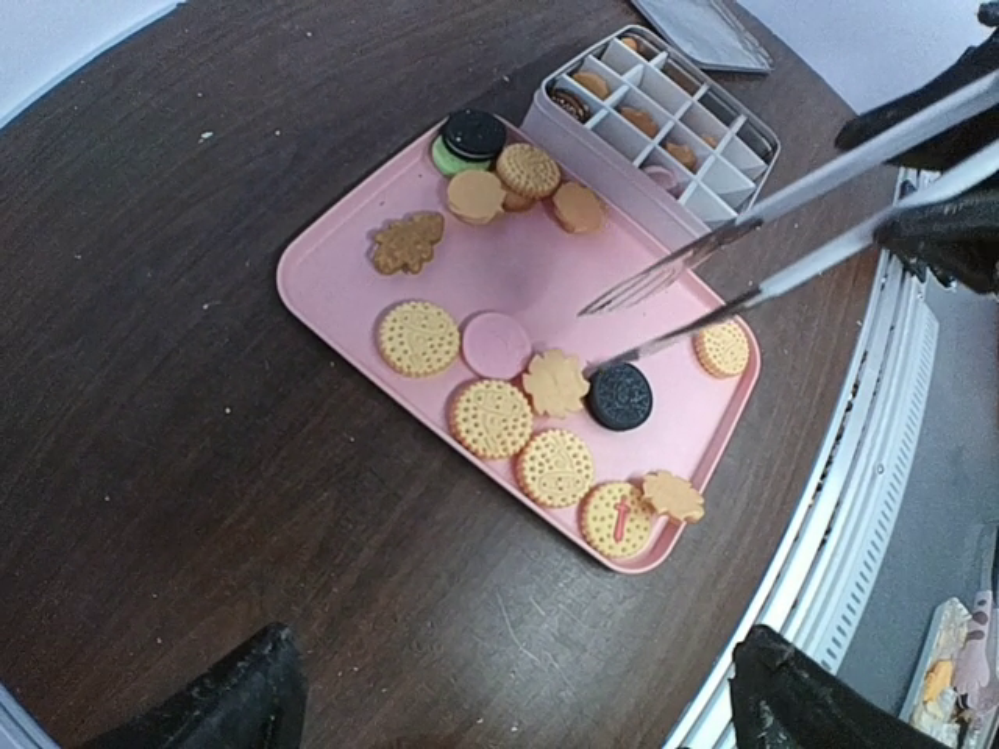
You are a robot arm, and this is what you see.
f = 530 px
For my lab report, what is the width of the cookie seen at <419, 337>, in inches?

A gripper closing on the cookie seen at <419, 337> needs an opening of about 1.9 in.

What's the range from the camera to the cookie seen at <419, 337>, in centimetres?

The camera is separated from the cookie seen at <419, 337> by 30.7 cm.

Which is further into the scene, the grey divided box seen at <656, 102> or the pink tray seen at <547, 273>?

Between the grey divided box seen at <656, 102> and the pink tray seen at <547, 273>, the more distant from the lens is the grey divided box.

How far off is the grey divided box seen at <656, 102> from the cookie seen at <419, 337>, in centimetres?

A string stretched from the cookie seen at <419, 337> to the grey divided box seen at <656, 102> would measure 31.2 cm.

